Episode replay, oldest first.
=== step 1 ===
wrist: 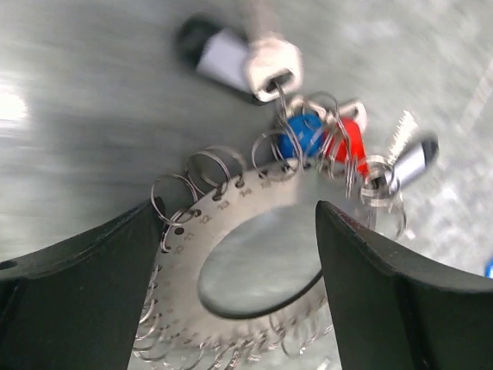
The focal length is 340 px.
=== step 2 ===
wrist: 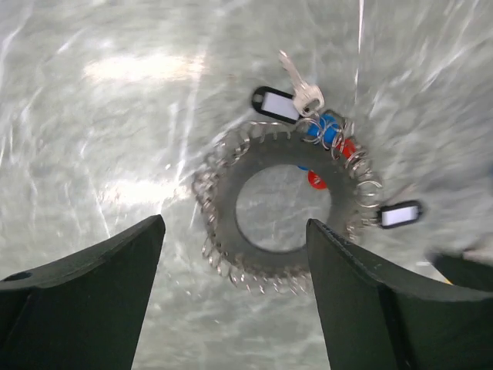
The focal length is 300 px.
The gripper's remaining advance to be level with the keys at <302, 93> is 131 millimetres.
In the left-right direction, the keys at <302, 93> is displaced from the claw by 50 millimetres right.
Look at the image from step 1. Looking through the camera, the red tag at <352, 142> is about 169 millimetres away.
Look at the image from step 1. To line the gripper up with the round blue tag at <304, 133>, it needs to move 30 millimetres right.
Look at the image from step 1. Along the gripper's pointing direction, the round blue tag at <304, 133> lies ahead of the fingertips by 29 millimetres.
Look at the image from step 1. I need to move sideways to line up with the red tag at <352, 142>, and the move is 57 millimetres right.
